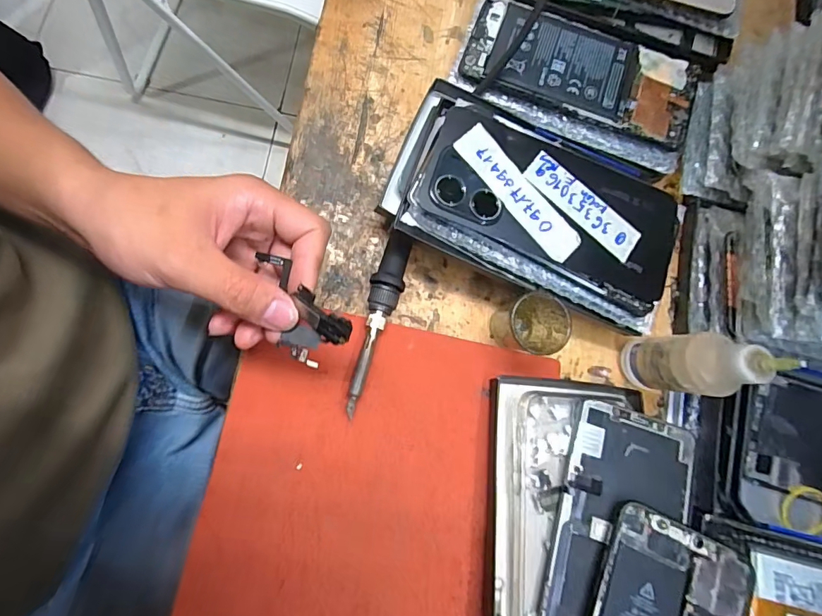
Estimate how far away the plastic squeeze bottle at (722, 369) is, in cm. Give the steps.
Edges: (622, 348), (800, 367)
Actual span ≈ 10.3 cm
Span in the image = √((800 − 622)² + (367 − 348)²) = 179 px
Focal length ≈ 460 px
Depth = focal length × actual span / span in the image = 460 × 10.3 / 179 = 26.5 cm
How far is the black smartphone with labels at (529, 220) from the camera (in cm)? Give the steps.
Edges: (424, 160), (668, 269)
Actual span ≈ 16.5 cm
Span in the image = √((668 − 424)² + (269 − 160)²) = 267 px
Depth = focal length × actual span / span in the image = 460 × 16.5 / 267 = 28.4 cm
